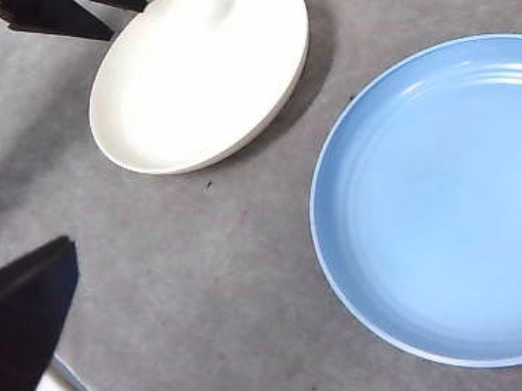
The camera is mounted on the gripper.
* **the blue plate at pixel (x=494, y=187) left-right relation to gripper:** Right
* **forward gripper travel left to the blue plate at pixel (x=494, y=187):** 0.22 m
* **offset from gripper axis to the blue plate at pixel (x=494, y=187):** 0.10 m to the right and 0.11 m down
